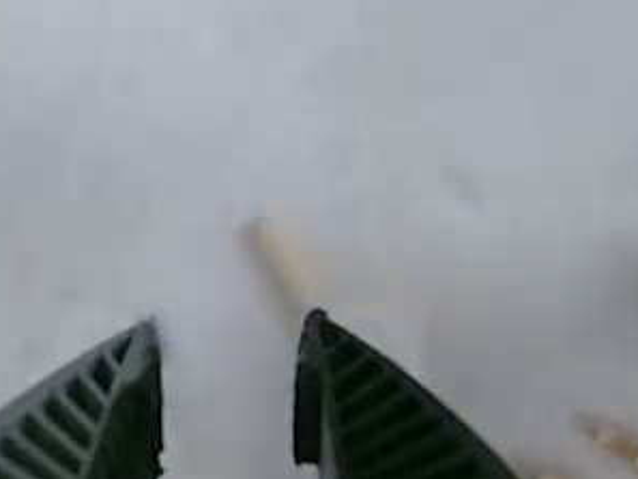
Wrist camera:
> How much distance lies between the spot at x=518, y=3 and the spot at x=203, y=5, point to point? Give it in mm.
about 70 mm
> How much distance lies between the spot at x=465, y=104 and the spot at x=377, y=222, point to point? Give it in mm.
about 33 mm
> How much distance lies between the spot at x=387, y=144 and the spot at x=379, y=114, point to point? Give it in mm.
about 7 mm
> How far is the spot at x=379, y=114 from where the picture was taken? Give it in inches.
about 8.2 in
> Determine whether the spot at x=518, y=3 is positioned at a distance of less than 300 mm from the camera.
yes
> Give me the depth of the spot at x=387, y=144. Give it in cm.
about 20.7 cm
